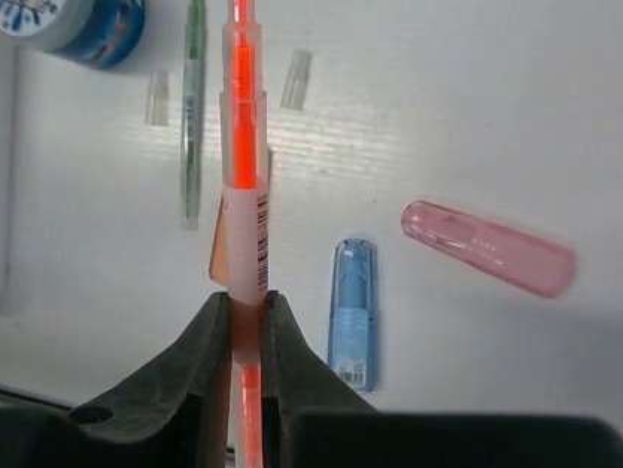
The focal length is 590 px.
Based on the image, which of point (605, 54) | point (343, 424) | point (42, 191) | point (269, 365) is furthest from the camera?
point (42, 191)

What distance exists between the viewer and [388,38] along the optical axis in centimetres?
31.8

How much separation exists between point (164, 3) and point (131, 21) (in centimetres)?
2.4

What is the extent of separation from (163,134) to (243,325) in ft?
0.82

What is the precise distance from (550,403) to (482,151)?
0.13 metres

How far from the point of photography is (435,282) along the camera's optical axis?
1.044 feet

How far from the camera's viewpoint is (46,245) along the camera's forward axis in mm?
379

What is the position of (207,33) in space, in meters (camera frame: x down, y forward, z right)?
(-0.119, 0.343, -0.062)

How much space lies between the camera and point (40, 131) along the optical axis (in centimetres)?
37.5

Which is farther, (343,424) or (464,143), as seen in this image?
(464,143)

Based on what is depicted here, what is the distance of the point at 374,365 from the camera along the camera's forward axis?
32.6 centimetres

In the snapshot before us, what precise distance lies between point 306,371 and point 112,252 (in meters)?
0.30

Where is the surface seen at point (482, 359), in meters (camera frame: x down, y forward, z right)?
(0.067, 0.315, 0.090)

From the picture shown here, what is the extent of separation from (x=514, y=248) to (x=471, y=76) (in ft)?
0.30

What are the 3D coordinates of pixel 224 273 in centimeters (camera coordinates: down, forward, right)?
(2.3, 34.6, -5.2)

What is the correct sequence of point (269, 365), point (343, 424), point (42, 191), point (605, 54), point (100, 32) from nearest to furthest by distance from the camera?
1. point (343, 424)
2. point (269, 365)
3. point (605, 54)
4. point (100, 32)
5. point (42, 191)

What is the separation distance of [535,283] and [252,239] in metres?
0.21

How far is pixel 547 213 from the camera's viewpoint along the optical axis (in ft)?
0.99

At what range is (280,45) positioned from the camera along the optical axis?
0.33 metres

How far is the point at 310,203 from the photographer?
0.33 metres

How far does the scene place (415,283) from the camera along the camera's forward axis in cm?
32.1

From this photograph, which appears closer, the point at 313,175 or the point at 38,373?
the point at 313,175

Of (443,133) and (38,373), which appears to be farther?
(38,373)
